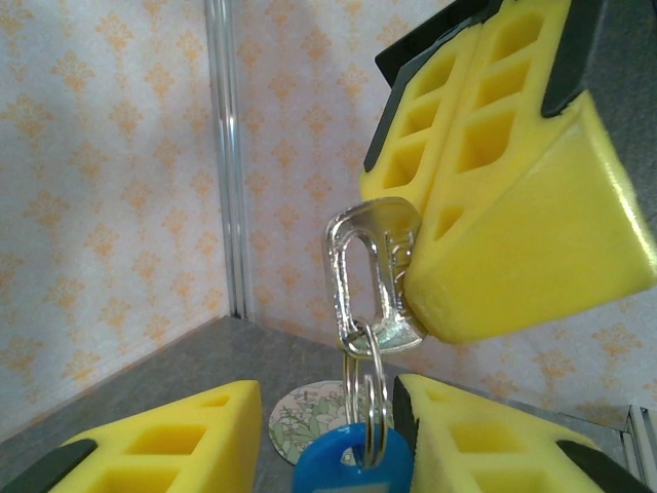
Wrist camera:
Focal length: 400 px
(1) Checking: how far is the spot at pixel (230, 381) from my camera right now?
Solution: 64.8cm or so.
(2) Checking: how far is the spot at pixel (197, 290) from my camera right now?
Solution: 82.6cm or so.
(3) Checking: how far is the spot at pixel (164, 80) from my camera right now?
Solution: 68.5cm or so.
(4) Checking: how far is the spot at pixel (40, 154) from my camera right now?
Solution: 54.1cm or so.
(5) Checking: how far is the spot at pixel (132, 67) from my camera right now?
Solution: 63.3cm or so.
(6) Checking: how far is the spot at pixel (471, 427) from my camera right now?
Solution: 7.0cm or so.
